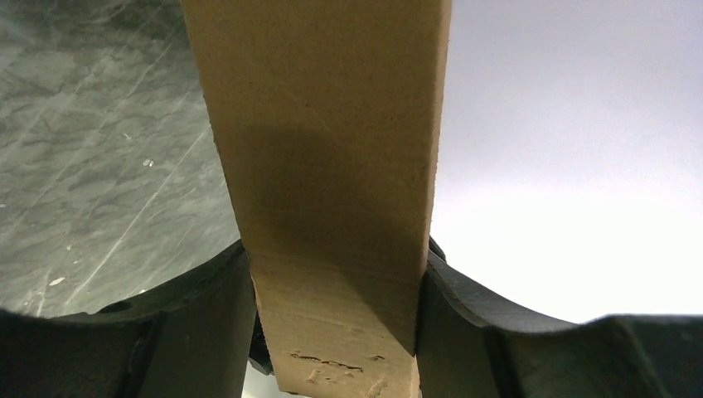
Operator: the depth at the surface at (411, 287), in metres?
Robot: ~0.108 metres
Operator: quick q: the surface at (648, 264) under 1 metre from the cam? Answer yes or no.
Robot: yes
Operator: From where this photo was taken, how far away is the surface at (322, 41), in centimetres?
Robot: ~7.5 centimetres
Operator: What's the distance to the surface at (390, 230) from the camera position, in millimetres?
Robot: ~99 millimetres
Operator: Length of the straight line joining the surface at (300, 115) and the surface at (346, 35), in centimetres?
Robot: ~2.1 centimetres
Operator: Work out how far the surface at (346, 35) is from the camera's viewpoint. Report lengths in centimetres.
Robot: ~7.3 centimetres
